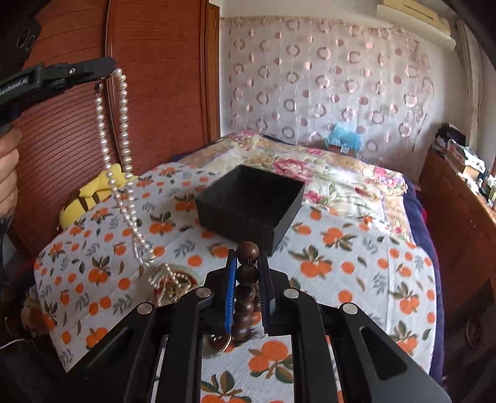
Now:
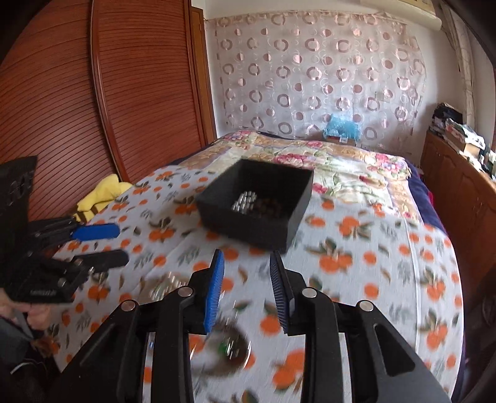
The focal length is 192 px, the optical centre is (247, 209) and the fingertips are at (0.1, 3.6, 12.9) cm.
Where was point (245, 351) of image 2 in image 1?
[226, 338]
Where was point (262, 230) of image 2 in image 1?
[252, 232]
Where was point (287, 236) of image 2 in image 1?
[274, 239]
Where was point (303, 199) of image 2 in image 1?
[293, 207]
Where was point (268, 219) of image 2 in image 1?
[259, 223]
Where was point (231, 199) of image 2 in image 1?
[227, 201]
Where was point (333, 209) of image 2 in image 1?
[320, 219]
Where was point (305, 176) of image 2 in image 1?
[297, 187]
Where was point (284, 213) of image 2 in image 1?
[273, 218]
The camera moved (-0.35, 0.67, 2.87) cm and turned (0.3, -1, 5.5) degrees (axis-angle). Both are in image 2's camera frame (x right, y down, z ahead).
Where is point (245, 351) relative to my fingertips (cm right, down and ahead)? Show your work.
Match in image 1: (226, 338)
Lens distortion: too large to triangulate
Estimated depth ≈ 14.1 cm
Right of the camera ≈ -0.2 cm
Down from the camera ≈ 13.2 cm
Offset = (right, down, depth) − fingertips = (-0.2, 13.2, 14.1) − (0.1, 3.6, 12.9) = (-0.3, 9.6, 1.2) cm
Would the fingertips close on that exact spot? no
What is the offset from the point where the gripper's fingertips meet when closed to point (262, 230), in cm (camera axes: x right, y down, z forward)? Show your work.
Match in image 1: (252, 232)
Lens distortion: small
Without the rotation = (252, 232) rotated by (-0.3, 1, -5.5) degrees = (258, 232)
Shift in x = 258 − 262 = -4 px, too small to triangulate
Estimated depth ≈ 21.2 cm
Right of the camera = (x − centre x) × depth ÷ focal length = (262 − 247) × 21.2 ÷ 192 = 1.7 cm
Down from the camera = (y − centre y) × depth ÷ focal length = (230 − 209) × 21.2 ÷ 192 = 2.3 cm
Offset = (right, down, depth) − fingertips = (1.7, 2.3, 21.2) − (0.1, 3.6, 12.9) = (1.6, -1.3, 8.3) cm
Would the fingertips close on that exact spot? no
